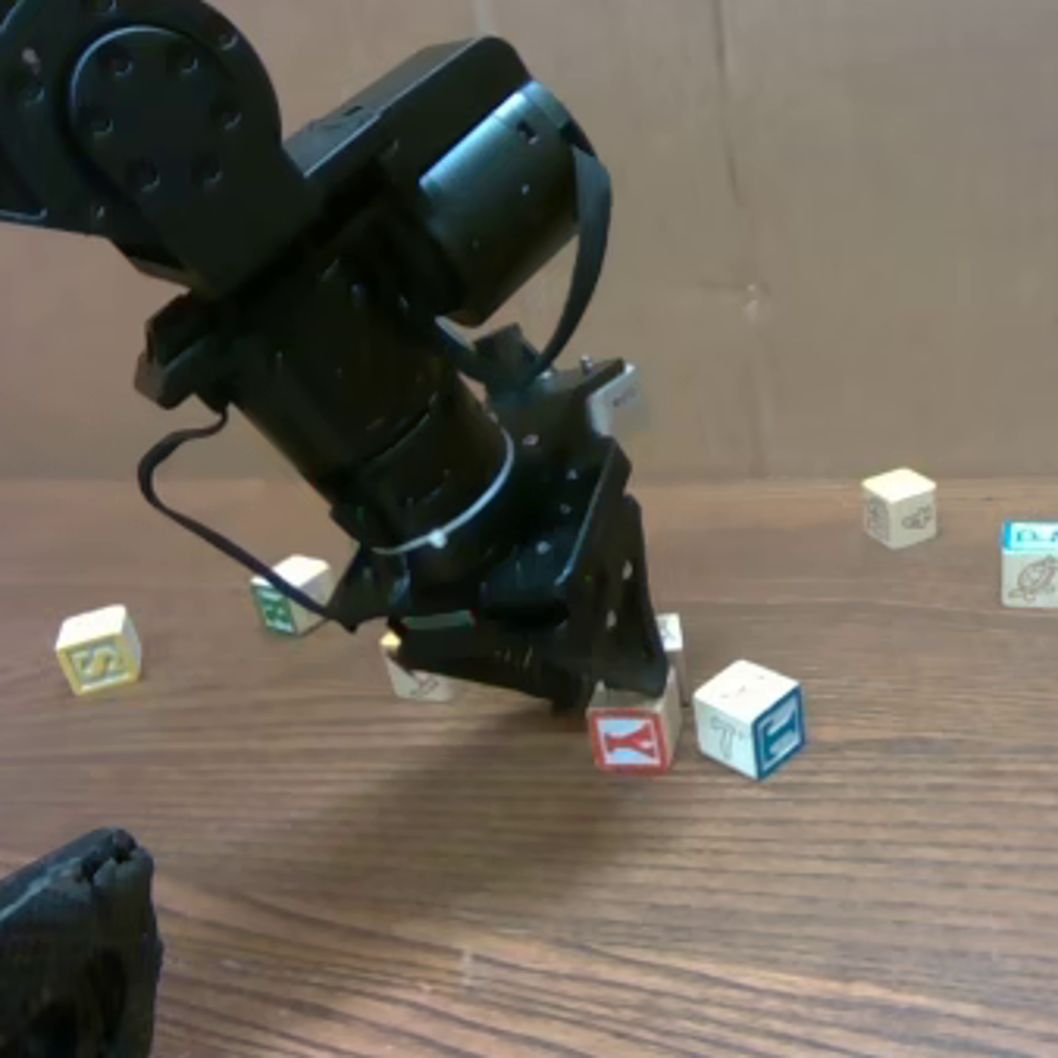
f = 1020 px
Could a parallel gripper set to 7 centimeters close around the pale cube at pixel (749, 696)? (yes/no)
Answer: yes
